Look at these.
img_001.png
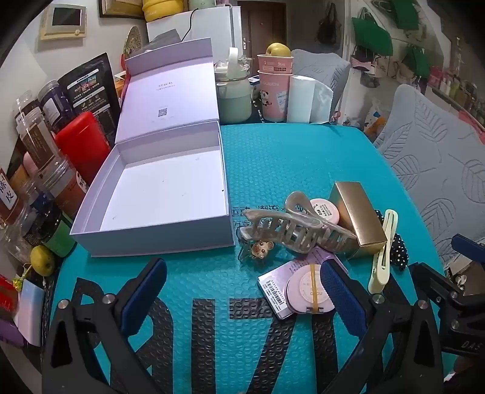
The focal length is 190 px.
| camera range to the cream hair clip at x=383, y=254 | 17.4 cm |
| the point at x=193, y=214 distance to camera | 25.0 cm |
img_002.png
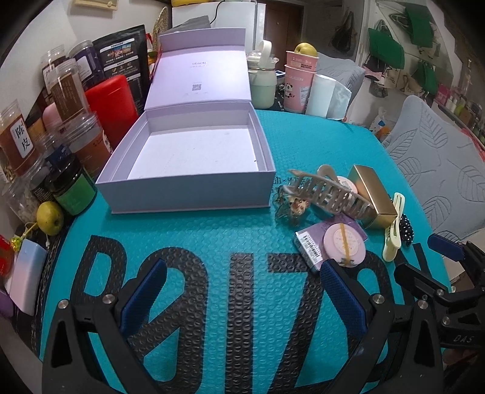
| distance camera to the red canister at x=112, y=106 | 24.3 cm |
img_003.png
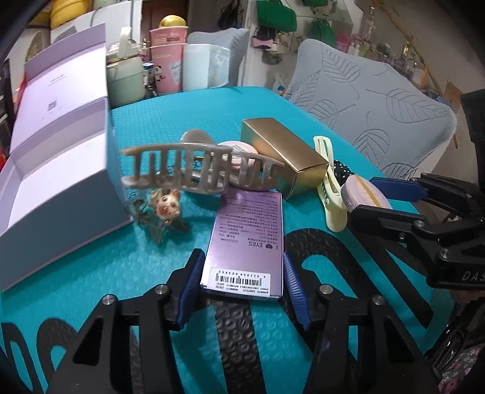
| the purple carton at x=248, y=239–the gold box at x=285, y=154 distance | 8.5 cm |
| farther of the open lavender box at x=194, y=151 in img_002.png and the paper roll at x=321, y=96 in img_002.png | the paper roll |
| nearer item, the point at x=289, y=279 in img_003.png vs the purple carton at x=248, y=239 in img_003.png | the point at x=289, y=279 in img_003.png |
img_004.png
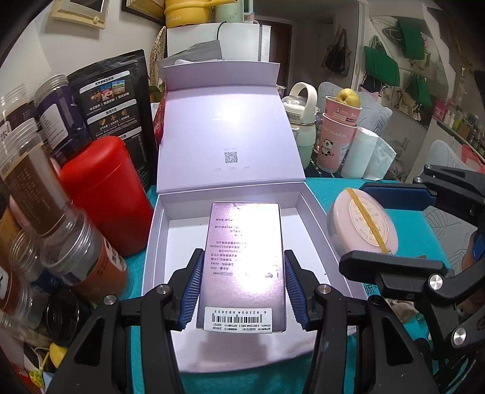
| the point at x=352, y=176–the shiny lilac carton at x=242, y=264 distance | 40.6 cm |
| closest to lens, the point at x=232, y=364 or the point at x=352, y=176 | the point at x=232, y=364 |
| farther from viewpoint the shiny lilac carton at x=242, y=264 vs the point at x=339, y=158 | the point at x=339, y=158 |
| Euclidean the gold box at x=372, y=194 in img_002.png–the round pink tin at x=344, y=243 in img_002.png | 10.0 cm |
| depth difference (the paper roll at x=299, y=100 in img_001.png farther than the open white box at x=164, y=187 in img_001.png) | 8.5 cm |
